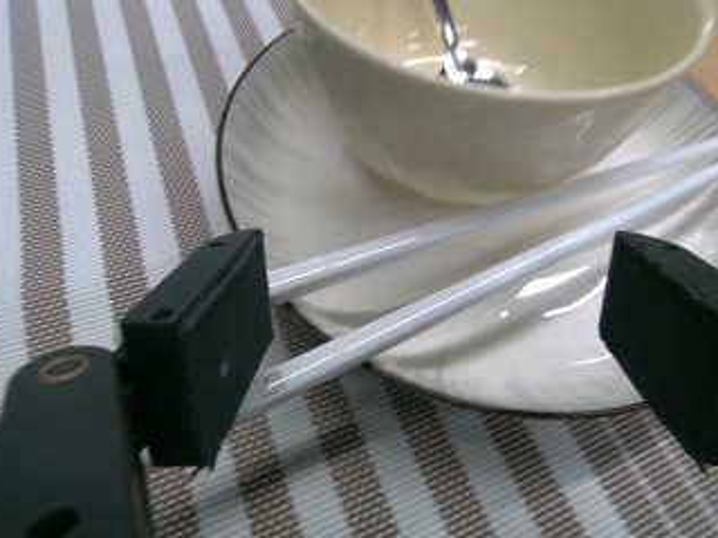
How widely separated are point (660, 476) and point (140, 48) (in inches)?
10.12

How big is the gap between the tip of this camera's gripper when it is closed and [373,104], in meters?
0.05

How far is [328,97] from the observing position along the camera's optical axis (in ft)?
0.45

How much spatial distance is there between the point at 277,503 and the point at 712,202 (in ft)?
0.57

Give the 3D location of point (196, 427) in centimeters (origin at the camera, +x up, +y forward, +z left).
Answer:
(-2.3, 7.3, 2.3)

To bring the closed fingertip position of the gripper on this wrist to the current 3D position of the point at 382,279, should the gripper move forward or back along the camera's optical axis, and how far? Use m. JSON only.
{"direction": "forward", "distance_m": 0.045}

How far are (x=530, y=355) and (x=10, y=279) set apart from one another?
15.9cm

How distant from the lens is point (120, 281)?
15.9 centimetres

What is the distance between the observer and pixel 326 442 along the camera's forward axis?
0.13 metres

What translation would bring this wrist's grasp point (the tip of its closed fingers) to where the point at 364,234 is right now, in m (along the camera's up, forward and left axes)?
(0.014, 0.054, 0.018)

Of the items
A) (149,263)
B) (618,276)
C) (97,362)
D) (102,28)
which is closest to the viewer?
(97,362)

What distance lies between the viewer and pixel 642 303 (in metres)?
0.08

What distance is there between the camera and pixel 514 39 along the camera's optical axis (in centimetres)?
17.9

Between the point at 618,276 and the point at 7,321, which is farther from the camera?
the point at 7,321

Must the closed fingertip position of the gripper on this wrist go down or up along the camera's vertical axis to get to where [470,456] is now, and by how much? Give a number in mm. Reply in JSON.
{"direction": "down", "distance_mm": 50}

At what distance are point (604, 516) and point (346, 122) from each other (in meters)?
0.13

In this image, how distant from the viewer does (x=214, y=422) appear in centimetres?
7.8

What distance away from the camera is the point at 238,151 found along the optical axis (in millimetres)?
154

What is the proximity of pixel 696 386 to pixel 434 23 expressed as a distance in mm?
157

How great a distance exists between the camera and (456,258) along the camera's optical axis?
160 millimetres

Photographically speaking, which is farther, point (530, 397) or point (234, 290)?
point (530, 397)

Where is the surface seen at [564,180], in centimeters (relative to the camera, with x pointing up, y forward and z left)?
(2.6, 13.7, -6.0)

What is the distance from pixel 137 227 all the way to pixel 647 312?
15.4 centimetres

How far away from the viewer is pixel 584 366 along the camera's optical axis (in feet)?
0.44

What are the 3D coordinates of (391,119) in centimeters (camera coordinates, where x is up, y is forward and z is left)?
(3.7, 12.2, -0.8)

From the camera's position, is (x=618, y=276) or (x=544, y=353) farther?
(x=544, y=353)

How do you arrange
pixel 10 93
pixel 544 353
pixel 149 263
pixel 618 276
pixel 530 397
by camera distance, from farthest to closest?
pixel 10 93 → pixel 149 263 → pixel 544 353 → pixel 530 397 → pixel 618 276
